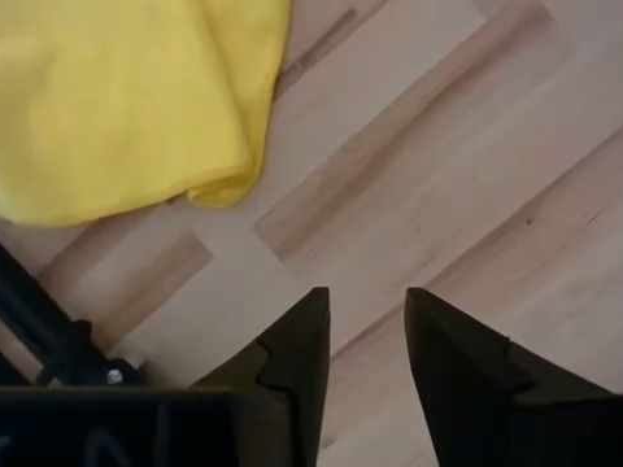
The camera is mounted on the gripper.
Measured in 3D, the distance from the spot at pixel [79, 380] to the spot at pixel [199, 301] is 8.5 centimetres.
In this image, the depth of the spot at pixel [525, 108] is roughly 23.0 centimetres.
The spot at pixel [226, 287] sits 26.5 centimetres from the camera.
The spot at pixel [199, 301] appears at a camera distance of 26.9 centimetres.
Along the camera's viewing axis, the spot at pixel [219, 228] is 26.1 centimetres out.
From the lens, the spot at pixel [173, 99] is about 23.4 centimetres away.
